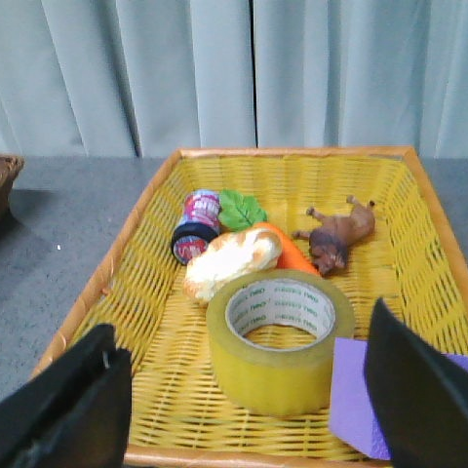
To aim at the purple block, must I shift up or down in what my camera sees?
down
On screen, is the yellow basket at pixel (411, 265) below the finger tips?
no
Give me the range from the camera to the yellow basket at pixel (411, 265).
approximately 0.437 m
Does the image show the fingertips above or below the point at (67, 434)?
above
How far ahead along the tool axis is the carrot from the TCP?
approximately 0.304 m
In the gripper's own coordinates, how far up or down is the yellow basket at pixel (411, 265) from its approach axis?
down 0.119 m
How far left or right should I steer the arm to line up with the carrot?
right 0.048 m
